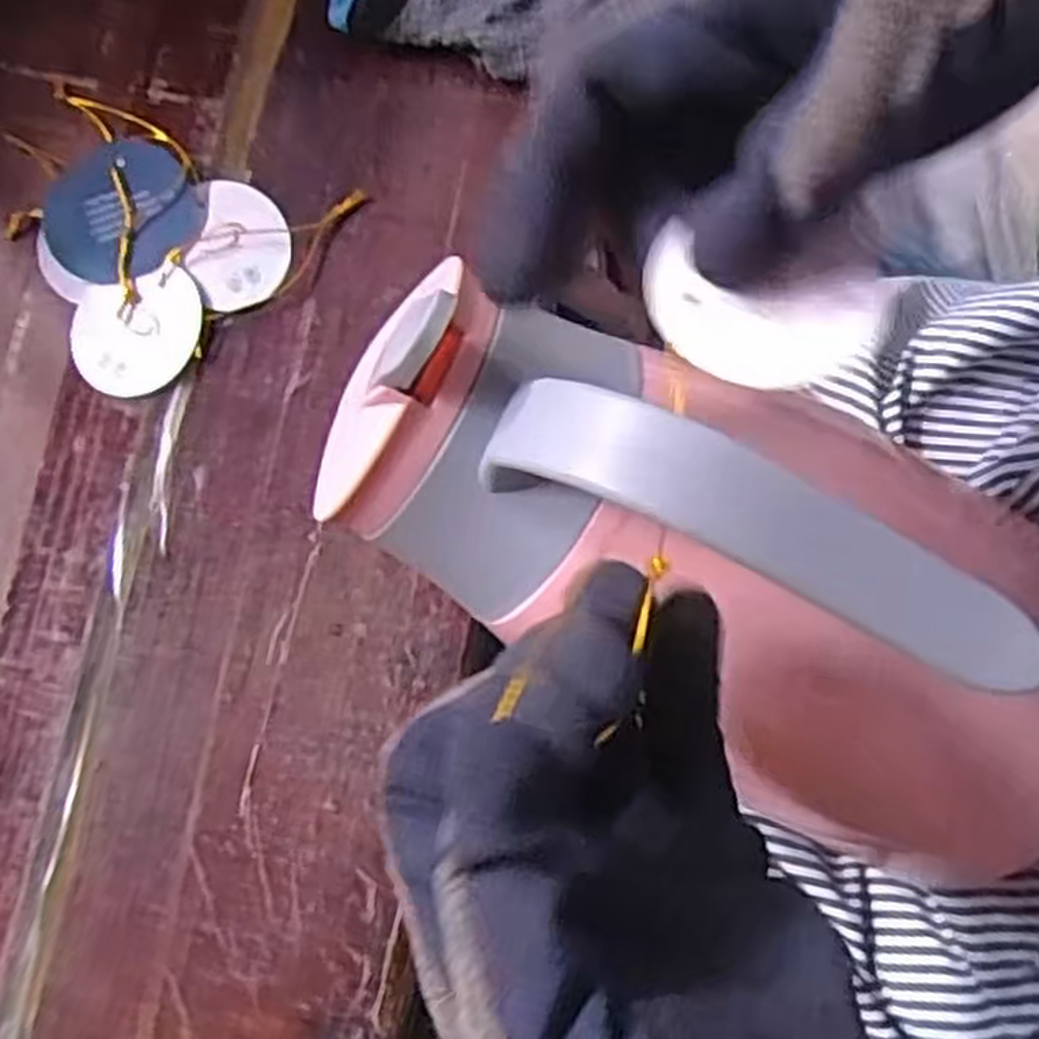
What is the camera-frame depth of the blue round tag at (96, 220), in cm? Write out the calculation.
Opposite edges: (53, 258), (182, 167)
True span across the line of sight ≈ 6.2 cm
Span in pixels = √((182 - 53)² + (258 - 167)²) = 158 px
Focal length ≈ 1020 px
Distance = focal length × true span / span in pixels = 1020 × 6.2 / 158 = 40.0 cm
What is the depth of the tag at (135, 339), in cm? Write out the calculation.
Opposite edges: (138, 277), (137, 399)
True span across the line of sight ≈ 4.6 cm
Span in pixels = √((138 - 137)² + (399 - 277)²) = 122 px
Distance = focal length × true span / span in pixels = 1020 × 4.6 / 122 = 38.5 cm
